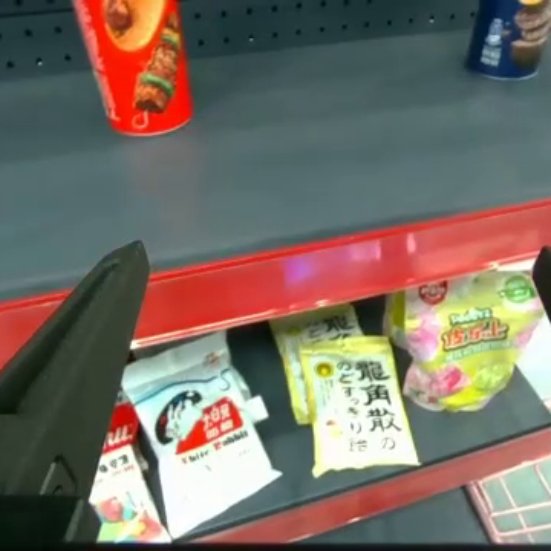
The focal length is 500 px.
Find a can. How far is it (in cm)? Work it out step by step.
Pixel: (129, 28)
Edges: (94, 70), (186, 57)
Size in pixels = √((186 − 94)² + (70 − 57)²) = 93 px
True size ≈ 6.6 cm
Depth = focal length × true size ÷ size in pixels = 500 × 6.6 ÷ 93 = 35.5 cm
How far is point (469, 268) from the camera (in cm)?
33.1
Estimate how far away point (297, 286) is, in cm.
30.1
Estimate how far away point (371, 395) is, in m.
0.669
